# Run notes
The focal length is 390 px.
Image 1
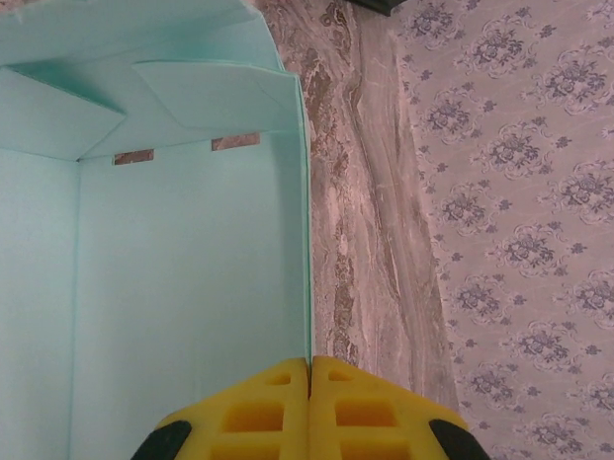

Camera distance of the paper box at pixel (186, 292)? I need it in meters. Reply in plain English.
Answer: Seen from the camera, the paper box at pixel (186, 292) lies at a depth of 0.159 metres.
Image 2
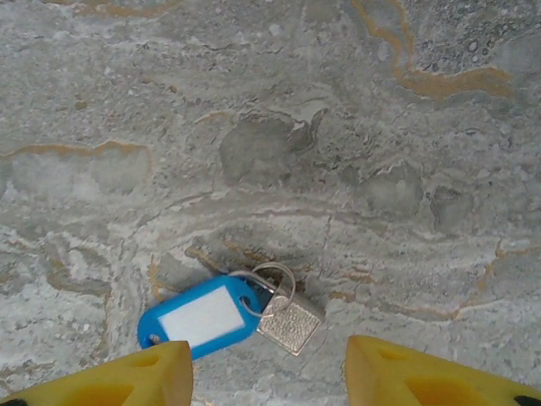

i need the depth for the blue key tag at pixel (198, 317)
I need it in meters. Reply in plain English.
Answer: Measured from the camera, the blue key tag at pixel (198, 317) is 0.127 metres away.
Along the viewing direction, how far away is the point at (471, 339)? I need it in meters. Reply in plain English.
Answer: In this image, the depth of the point at (471, 339) is roughly 0.122 metres.
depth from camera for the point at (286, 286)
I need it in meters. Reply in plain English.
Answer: In camera coordinates, the point at (286, 286) has a depth of 0.127 metres.
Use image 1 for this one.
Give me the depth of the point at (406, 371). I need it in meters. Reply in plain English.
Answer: The camera sees the point at (406, 371) at a depth of 0.380 metres.
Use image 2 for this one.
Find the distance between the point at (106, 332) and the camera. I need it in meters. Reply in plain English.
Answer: The distance between the lens and the point at (106, 332) is 0.140 metres.
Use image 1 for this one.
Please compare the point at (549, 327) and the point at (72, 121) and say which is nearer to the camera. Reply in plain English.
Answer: Between the point at (549, 327) and the point at (72, 121), the one that comes first in depth is the point at (72, 121).
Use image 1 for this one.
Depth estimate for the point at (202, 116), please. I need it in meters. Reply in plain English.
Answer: The range from the camera to the point at (202, 116) is 0.150 metres.
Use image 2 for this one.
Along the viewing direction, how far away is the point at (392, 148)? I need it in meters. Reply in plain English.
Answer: The camera depth at the point at (392, 148) is 0.119 metres.
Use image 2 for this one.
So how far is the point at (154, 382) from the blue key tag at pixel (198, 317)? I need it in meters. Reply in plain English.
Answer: A straight line from the point at (154, 382) to the blue key tag at pixel (198, 317) would be 0.058 metres long.
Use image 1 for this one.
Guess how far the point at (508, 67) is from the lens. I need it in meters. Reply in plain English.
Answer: The point at (508, 67) has a depth from the camera of 0.421 metres.
